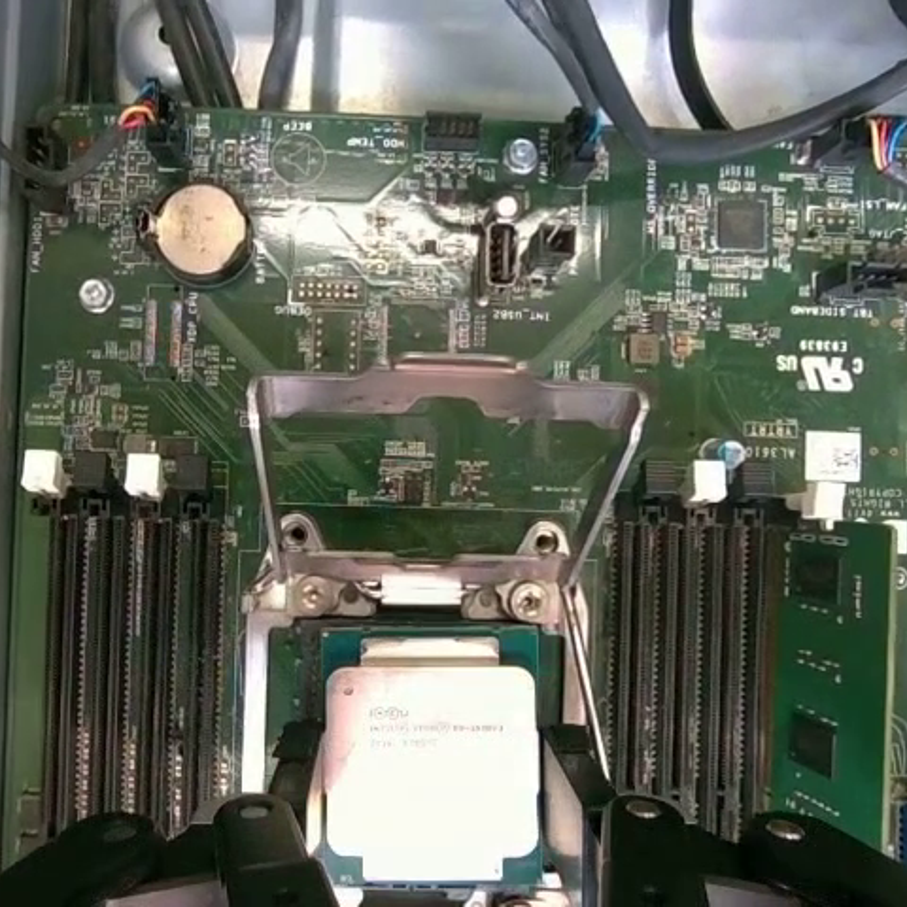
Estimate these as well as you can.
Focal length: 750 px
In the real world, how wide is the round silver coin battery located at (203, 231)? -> About 2.1 cm.
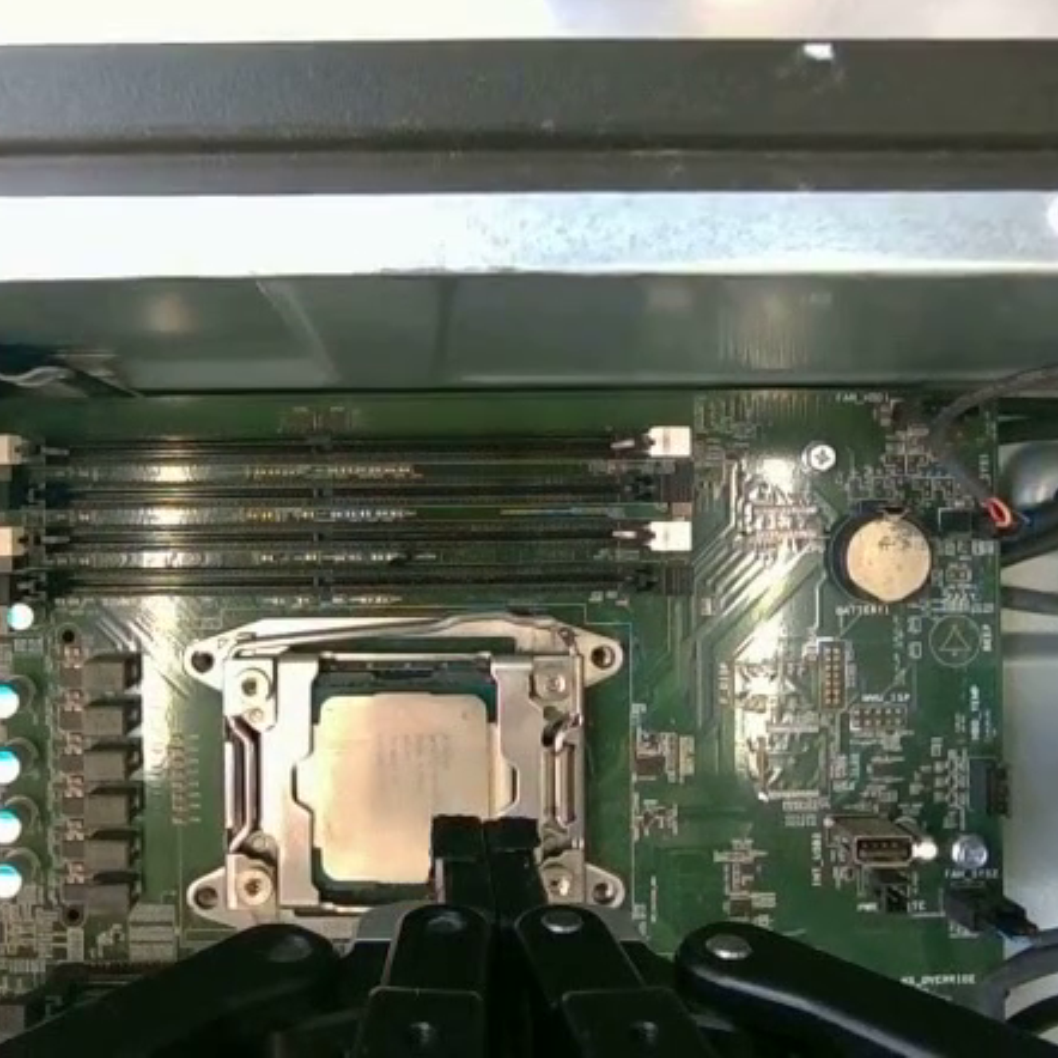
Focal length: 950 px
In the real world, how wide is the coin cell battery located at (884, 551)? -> About 2.4 cm.
